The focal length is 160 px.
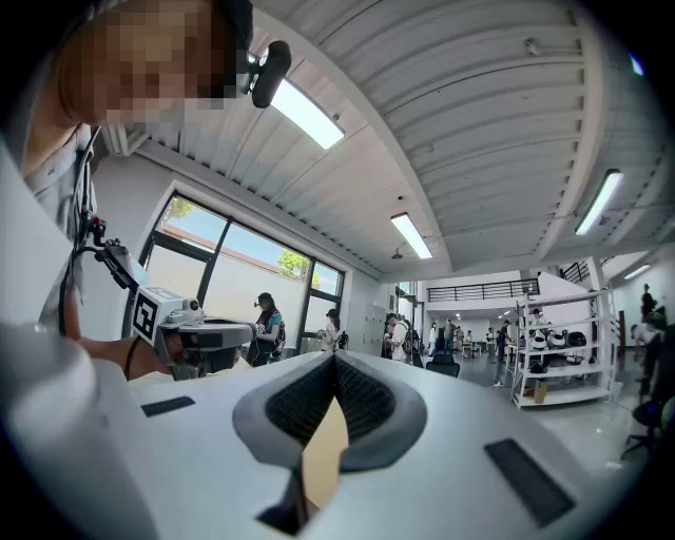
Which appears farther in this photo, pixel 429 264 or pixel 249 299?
pixel 429 264

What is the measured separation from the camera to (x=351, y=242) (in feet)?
10.073

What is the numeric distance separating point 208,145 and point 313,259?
253.6 cm

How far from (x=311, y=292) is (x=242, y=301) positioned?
1298 millimetres

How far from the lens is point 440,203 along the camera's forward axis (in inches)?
68.28

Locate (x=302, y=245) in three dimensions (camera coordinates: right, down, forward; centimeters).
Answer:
(-57.5, -44.6, 272.6)

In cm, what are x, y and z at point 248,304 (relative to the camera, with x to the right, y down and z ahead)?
(-136.8, 52.8, 231.5)

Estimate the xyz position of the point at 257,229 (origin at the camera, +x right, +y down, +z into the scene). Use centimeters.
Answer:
(-126.5, -67.9, 242.5)

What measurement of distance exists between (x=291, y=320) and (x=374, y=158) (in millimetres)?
2747

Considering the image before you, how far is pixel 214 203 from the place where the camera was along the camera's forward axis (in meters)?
1.785

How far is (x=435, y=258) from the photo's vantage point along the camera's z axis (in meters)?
3.117

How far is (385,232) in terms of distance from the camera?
2.576m

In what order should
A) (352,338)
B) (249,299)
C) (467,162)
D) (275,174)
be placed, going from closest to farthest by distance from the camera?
(467,162) → (275,174) → (249,299) → (352,338)

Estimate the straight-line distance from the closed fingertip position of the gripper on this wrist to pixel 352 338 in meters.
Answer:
3.246

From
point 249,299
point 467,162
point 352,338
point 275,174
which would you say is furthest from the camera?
point 352,338

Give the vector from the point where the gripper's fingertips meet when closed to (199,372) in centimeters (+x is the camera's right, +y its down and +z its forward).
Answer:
(-20.2, 10.5, 7.1)

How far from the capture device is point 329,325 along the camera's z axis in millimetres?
2629

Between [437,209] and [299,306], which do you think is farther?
[299,306]

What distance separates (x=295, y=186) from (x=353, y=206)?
0.820 metres

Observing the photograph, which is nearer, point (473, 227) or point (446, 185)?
point (446, 185)

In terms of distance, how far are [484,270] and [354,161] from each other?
3.398m

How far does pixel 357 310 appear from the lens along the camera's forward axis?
3.214 m

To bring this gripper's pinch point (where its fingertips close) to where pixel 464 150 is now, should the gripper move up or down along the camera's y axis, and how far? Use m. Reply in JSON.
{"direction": "up", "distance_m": 1.173}

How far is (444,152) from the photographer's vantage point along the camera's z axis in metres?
1.125

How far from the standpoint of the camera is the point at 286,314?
2.749 metres

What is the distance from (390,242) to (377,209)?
0.909 meters

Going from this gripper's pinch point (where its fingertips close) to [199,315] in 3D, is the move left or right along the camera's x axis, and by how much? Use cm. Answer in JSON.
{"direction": "left", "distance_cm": 22.3}
